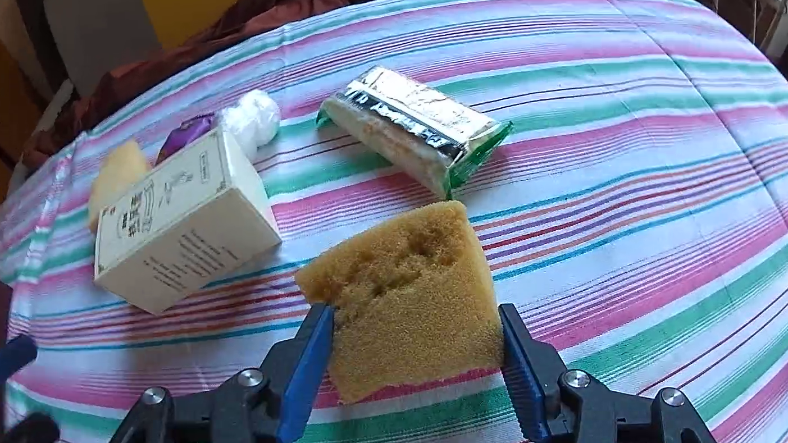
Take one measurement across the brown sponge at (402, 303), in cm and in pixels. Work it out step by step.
Real size ≈ 5.7 cm
Edges: (376, 225), (429, 383)
Apparent size = √((429 − 376)² + (383 − 225)²) = 167 px
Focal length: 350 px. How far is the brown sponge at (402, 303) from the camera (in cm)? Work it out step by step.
Depth = focal length × real size ÷ apparent size = 350 × 5.7 ÷ 167 = 11.9 cm
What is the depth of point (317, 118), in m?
0.20
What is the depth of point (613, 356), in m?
0.12
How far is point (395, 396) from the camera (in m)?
0.12
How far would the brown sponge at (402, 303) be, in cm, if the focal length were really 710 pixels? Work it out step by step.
Depth = focal length × real size ÷ apparent size = 710 × 5.7 ÷ 167 = 24.2 cm
